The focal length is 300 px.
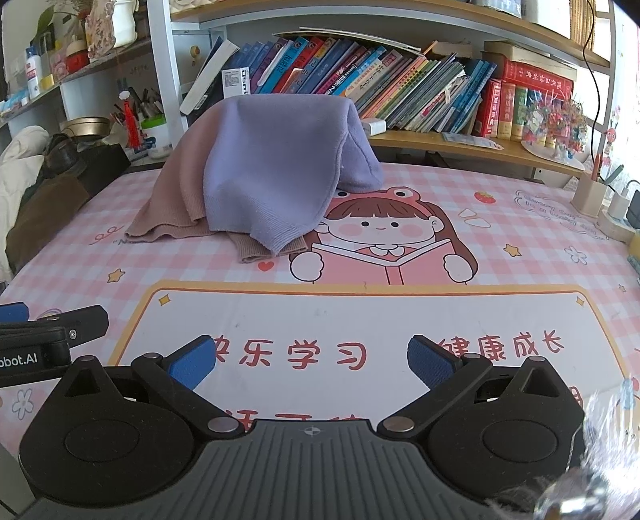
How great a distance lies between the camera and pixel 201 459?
0.146 ft

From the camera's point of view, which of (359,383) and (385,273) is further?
(385,273)

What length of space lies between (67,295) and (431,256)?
17.32 inches

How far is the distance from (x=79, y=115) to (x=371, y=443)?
3.224 ft

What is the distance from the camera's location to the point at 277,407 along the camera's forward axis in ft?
0.628

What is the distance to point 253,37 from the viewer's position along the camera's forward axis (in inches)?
23.32

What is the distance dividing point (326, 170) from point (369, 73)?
1.044 feet

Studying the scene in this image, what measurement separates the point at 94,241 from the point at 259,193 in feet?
0.909

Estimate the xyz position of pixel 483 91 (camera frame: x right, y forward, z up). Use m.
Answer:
(0.354, 0.461, 0.363)

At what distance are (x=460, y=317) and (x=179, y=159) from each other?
0.404 metres

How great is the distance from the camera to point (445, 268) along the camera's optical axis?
0.958 feet

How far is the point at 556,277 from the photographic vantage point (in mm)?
268

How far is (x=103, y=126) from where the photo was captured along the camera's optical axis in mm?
575

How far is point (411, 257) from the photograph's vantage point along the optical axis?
306 millimetres

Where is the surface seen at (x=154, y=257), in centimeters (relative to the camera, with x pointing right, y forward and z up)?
(-19.1, 32.9, 1.1)

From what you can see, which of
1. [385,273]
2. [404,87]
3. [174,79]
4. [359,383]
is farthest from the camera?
[404,87]

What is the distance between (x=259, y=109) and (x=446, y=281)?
0.303m

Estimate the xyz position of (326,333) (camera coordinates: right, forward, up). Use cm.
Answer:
(1.2, 24.0, -5.4)

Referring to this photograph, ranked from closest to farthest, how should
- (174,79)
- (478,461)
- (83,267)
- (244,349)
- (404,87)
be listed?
(478,461)
(244,349)
(83,267)
(174,79)
(404,87)

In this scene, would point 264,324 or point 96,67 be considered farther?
point 96,67

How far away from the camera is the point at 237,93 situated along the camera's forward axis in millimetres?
488

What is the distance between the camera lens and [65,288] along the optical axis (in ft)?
0.957

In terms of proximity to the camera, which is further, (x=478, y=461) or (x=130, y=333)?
(x=130, y=333)
